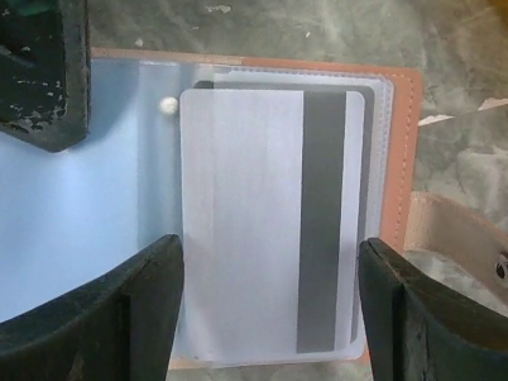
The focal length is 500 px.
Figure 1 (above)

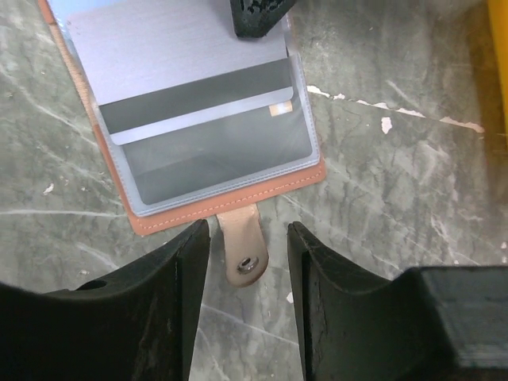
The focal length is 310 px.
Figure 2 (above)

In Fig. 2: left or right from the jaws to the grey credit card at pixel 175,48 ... Left
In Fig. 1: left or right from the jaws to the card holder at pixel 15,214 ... Left
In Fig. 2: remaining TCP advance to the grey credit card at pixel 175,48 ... 4.8 cm
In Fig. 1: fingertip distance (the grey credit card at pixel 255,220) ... 1.0 cm
